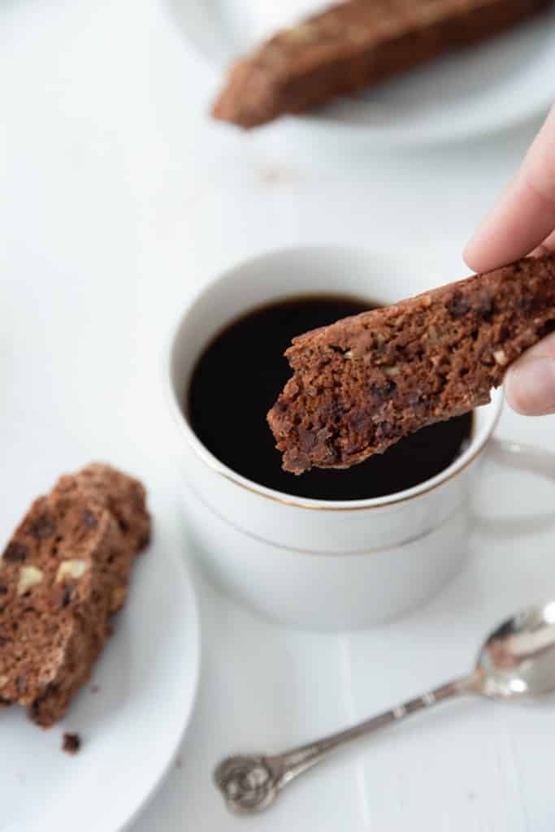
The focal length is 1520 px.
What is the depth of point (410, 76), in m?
0.512
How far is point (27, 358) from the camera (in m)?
0.446
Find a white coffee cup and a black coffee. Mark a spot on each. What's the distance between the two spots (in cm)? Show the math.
White coffee cup: at (301, 530), depth ≈ 35.7 cm
Black coffee: at (259, 383), depth ≈ 39.2 cm
Offset in the image plane ≈ 3.7 cm
Depth offset = 39.2 − 35.7 = 3.5 cm
Distance = √(offset in the image plane² + depth offset²) = √(3.7² + 3.5²) = 5.1 cm
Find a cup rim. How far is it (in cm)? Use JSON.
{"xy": [282, 495], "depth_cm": 34.9}
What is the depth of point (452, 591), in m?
0.407
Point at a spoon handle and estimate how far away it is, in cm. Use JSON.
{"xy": [284, 768], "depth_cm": 37.0}
